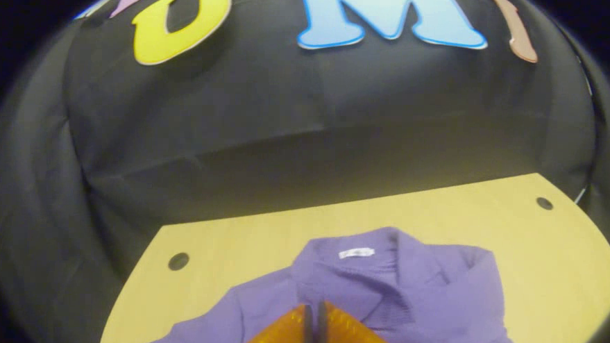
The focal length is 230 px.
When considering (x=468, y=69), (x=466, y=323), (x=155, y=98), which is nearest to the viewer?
(x=466, y=323)

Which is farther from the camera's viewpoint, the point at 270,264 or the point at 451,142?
the point at 451,142

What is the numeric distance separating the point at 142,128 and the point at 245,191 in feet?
1.053

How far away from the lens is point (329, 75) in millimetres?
370

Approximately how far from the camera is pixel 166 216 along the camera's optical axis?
21.74 inches

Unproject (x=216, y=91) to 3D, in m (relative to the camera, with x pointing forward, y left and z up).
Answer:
(0.396, 0.173, 0.185)

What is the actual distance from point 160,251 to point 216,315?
285mm

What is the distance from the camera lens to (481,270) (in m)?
0.215

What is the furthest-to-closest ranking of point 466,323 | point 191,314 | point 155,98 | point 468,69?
point 155,98, point 468,69, point 191,314, point 466,323

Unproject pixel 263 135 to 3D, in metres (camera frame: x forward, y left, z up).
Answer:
(0.432, 0.082, 0.082)

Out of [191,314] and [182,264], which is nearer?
[191,314]

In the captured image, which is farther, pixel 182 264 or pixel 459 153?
pixel 459 153

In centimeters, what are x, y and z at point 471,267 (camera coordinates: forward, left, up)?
(23.0, -24.6, -14.8)

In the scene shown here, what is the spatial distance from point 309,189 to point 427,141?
0.936 feet

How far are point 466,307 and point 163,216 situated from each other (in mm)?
730

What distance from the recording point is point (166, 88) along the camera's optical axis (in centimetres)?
38.9

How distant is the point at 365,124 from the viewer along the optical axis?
16.13 inches

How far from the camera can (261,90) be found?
0.393 meters

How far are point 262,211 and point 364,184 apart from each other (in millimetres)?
250

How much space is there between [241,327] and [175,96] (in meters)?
0.497

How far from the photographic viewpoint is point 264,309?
0.251 meters

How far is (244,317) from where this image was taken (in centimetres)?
24.0

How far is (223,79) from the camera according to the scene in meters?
0.384
